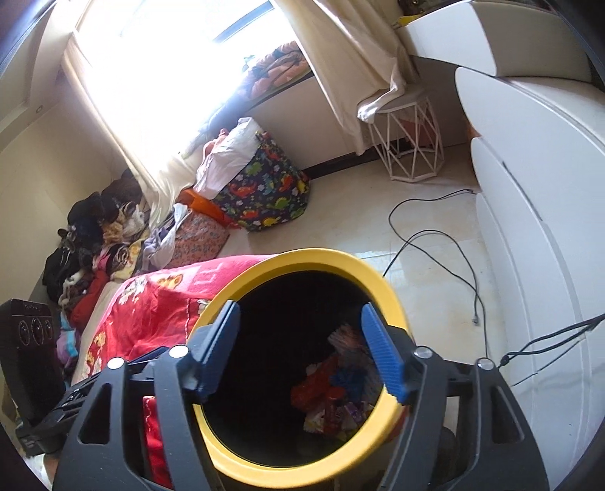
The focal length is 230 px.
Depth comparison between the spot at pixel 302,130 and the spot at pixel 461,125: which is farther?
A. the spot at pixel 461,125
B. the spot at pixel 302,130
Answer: B
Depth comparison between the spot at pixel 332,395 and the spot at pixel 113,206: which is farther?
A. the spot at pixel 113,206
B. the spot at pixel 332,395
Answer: A
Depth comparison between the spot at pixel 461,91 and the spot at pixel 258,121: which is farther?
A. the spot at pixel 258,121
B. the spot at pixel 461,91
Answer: A
